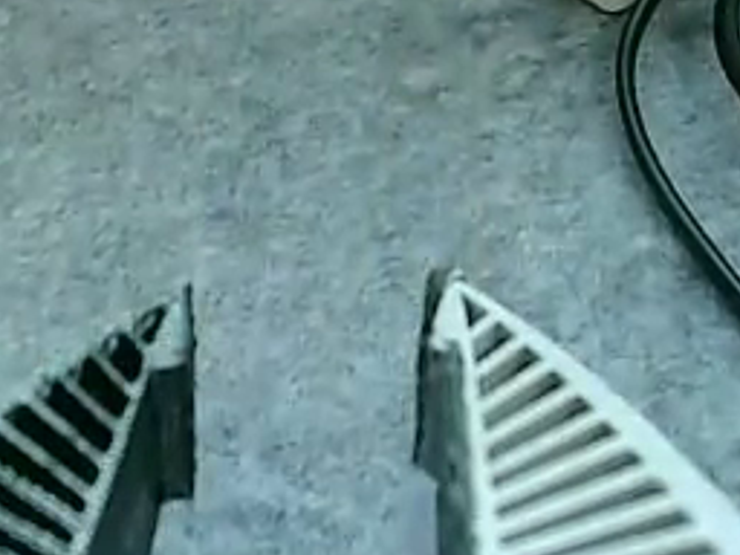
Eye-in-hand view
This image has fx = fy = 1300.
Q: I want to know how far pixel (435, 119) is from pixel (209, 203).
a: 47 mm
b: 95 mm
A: a
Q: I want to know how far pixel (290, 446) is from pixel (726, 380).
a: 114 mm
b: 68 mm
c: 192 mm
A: b
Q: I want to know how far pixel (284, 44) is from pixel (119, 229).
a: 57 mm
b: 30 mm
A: a
